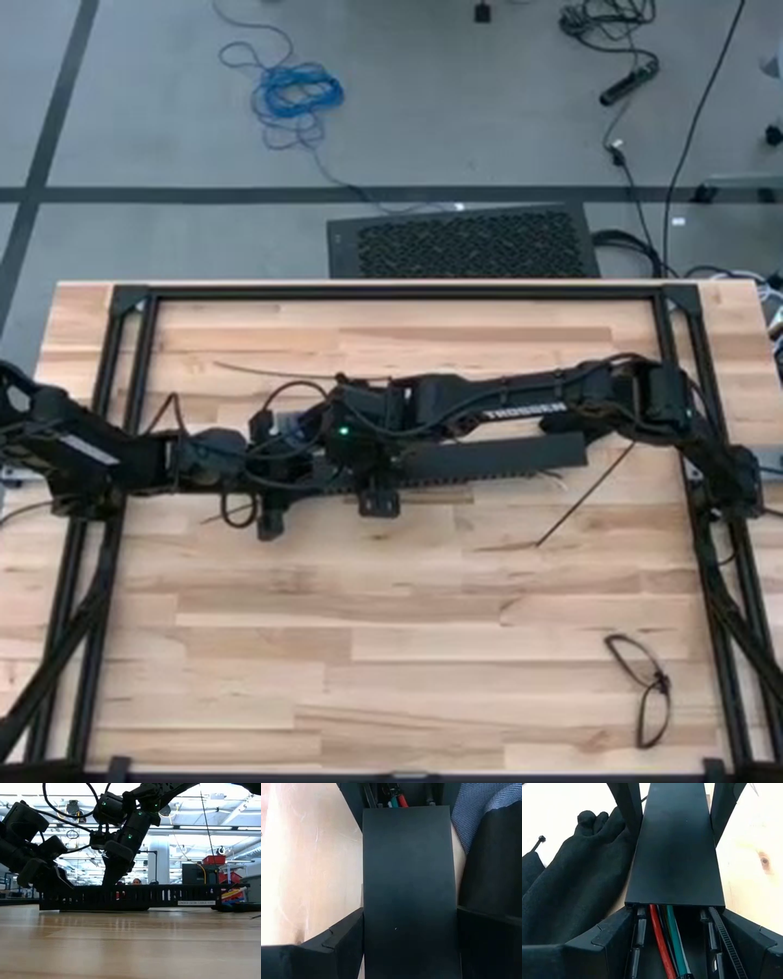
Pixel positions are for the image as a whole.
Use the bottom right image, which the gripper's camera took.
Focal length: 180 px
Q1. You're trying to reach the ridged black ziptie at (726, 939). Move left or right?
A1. Horizontally, the ridged black ziptie at (726, 939) is offset from the gripper to the right.

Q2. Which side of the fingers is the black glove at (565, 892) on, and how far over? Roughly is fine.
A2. To line the gripper up with the black glove at (565, 892), it needs to move 9 cm to the left.

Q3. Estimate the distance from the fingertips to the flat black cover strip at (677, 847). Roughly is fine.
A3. The flat black cover strip at (677, 847) sits 4 cm from the gripper's fingertips.

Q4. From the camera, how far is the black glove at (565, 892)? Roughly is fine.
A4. The z-distance from the camera to the black glove at (565, 892) is 15 cm.

